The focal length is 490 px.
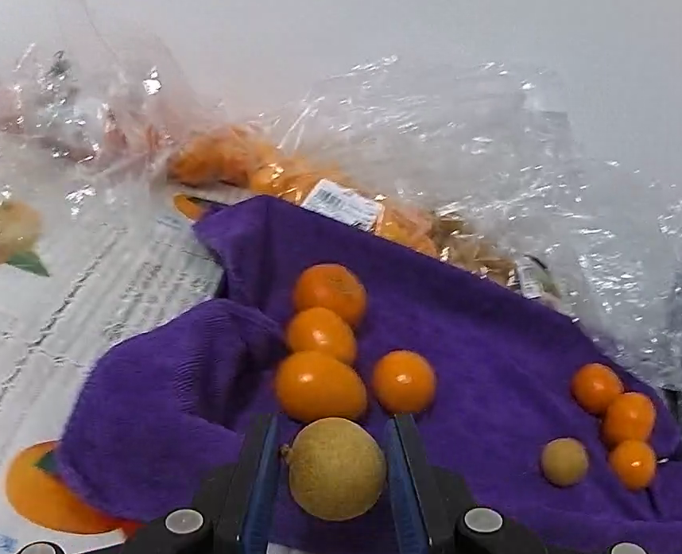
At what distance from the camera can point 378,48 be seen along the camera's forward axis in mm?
436

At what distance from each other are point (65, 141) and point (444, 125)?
317mm

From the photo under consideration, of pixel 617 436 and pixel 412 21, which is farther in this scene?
pixel 412 21

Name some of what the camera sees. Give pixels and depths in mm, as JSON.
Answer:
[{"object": "tan round fruit", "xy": [338, 470], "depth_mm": 108}, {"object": "small tan fruit", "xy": [566, 462], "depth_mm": 230}, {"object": "purple towel", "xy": [466, 341], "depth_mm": 335}]

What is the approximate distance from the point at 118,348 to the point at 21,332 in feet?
0.225

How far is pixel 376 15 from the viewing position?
42.0 cm

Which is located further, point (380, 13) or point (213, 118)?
point (380, 13)

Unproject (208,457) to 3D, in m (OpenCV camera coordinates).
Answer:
(-0.042, 0.057, 0.144)

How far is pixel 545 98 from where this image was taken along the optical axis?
461 mm

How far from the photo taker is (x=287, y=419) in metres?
0.207

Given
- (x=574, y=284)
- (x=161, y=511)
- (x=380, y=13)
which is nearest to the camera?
(x=161, y=511)

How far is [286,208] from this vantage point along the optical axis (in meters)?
0.320

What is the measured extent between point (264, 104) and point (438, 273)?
247mm

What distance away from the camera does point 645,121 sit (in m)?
0.469

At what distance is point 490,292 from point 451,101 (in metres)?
0.182

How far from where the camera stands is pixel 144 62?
0.304 metres

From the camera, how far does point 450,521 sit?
7.6 centimetres

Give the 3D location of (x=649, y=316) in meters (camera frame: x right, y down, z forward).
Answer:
(0.279, 0.032, 0.377)
